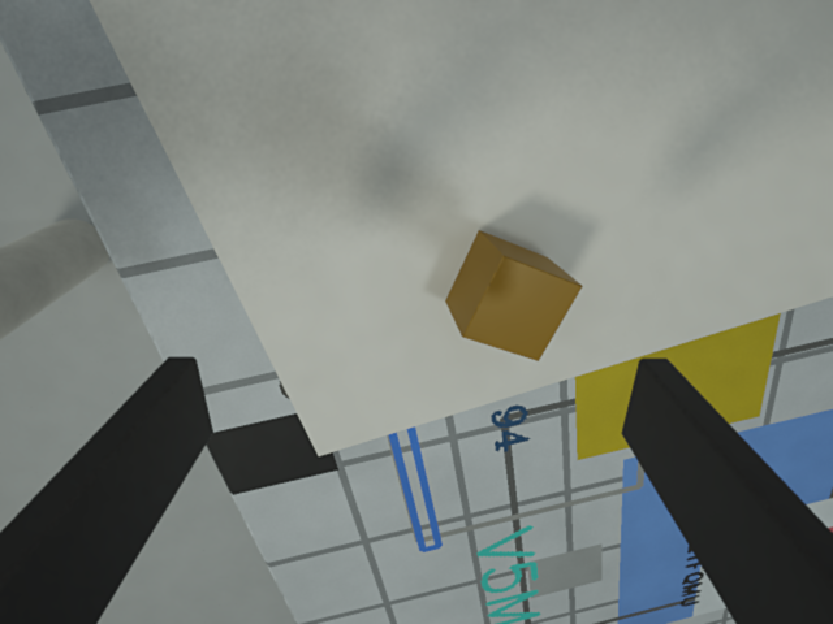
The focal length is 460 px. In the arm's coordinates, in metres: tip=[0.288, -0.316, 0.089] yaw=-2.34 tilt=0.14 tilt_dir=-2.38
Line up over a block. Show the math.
Block: pixel (510, 297)
Spot straight below the gripper: (388, 270)
Error right in the picture ≈ 0.036 m
Error up in the picture ≈ 0.000 m
Picture right, in the arm's axes = (cos(yaw), sin(yaw)) = (cos(-2.34), sin(-2.34)) = (-0.696, -0.718)
Picture up, in the arm's axes = (-sin(yaw), cos(yaw)) = (0.718, -0.696)
Move = error right * picture right + error up * picture up = 0.036 * (-0.696, -0.718) + 0.000 * (0.718, -0.696) = (-0.025, -0.026) m
New position = tip + move = (0.288, -0.316) + (-0.025, -0.026) = (0.263, -0.342) m
Length of the move = sqrt((-0.025)^2 + (-0.026)^2) = 0.036 m
Lined up to begin with (within 0.02 m)? 0.036 >= 0.02, so no
